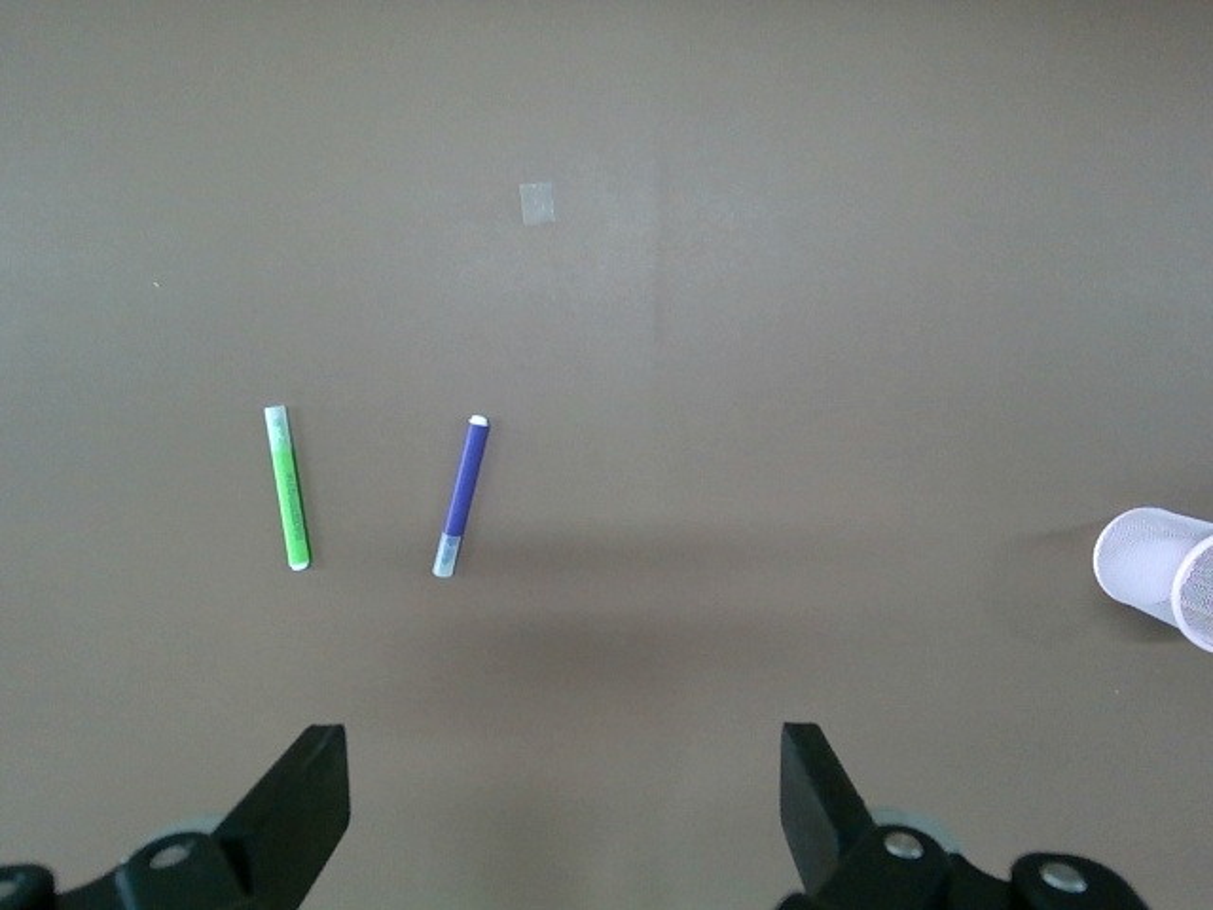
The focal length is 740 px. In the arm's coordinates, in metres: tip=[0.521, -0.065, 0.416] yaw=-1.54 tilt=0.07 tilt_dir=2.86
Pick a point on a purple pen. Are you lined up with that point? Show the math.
Purple pen: pixel (478, 427)
Where the gripper would land: (611, 458)
Gap right in the picture ≈ -0.103 m
Gap up in the picture ≈ 0.027 m
Picture right, in the arm's axes = (cos(yaw), sin(yaw)) = (cos(-1.54), sin(-1.54)) = (0.031, -1.000)
Picture up, in the arm's axes = (-sin(yaw), cos(yaw)) = (1.000, 0.031)
Move = gap right * picture right + gap up * picture up = -0.103 * (0.031, -1.000) + 0.027 * (1.000, 0.031) = (0.024, 0.104) m
Target = tip + move = (0.521, -0.065) + (0.024, 0.104) = (0.545, 0.039) m
Distance to move = sqrt(0.024^2 + 0.104^2) = 0.107 m
Lined up (within 0.02 m)? 0.107 >= 0.02, so no
